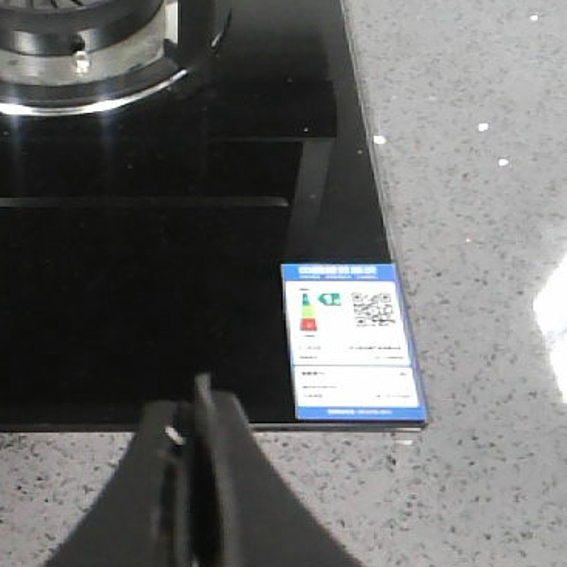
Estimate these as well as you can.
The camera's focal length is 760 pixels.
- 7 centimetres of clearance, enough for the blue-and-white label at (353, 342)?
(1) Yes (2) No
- (1) Yes
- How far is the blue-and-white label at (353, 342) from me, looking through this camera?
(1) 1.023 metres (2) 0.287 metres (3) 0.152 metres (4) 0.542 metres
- (2) 0.287 metres
